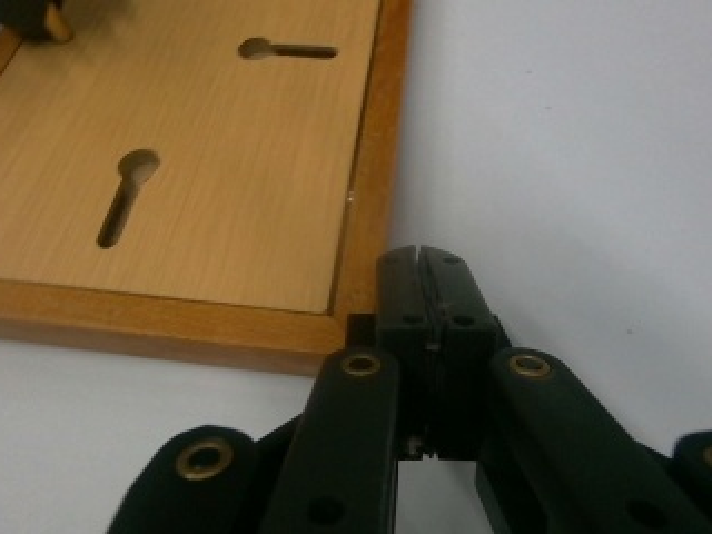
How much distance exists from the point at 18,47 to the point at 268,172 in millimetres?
92

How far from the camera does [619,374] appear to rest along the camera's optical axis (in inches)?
4.33

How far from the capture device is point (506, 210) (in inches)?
5.21

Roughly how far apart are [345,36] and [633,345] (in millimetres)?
112

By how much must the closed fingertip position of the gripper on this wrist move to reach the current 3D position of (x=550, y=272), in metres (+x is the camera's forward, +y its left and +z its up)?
(0.011, -0.038, 0.005)

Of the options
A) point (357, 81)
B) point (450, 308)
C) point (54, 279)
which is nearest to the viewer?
point (450, 308)

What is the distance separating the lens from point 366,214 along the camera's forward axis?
0.11 metres

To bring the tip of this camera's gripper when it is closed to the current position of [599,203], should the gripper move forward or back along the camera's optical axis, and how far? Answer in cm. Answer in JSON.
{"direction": "forward", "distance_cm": 2.0}

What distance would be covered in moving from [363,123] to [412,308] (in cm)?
6.3

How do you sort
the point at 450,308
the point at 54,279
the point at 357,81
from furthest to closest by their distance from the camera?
1. the point at 357,81
2. the point at 54,279
3. the point at 450,308

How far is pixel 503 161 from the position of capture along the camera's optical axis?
14.0cm

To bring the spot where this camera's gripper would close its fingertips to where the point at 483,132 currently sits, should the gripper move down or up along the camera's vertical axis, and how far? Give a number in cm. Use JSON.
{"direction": "up", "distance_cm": 4.7}

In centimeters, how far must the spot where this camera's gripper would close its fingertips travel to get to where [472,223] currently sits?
3.3

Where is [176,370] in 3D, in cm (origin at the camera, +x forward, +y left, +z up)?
(11.6, 4.2, -2.5)

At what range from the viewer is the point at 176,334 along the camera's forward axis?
9.8 cm

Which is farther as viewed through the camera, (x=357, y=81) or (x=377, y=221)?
(x=357, y=81)

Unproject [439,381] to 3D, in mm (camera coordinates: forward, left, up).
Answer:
(75, -13, -18)

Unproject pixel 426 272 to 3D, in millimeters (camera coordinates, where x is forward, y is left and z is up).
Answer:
(89, -13, -1)

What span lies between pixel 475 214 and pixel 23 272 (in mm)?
109

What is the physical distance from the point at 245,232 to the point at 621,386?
92 mm

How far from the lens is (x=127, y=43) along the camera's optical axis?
14.1 centimetres

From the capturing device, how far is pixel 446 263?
0.09 meters

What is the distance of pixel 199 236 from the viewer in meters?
0.11

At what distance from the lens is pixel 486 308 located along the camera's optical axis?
0.08 metres

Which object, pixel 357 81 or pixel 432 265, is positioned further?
pixel 357 81

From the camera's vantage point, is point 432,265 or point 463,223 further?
point 463,223

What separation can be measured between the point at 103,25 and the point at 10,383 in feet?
0.34
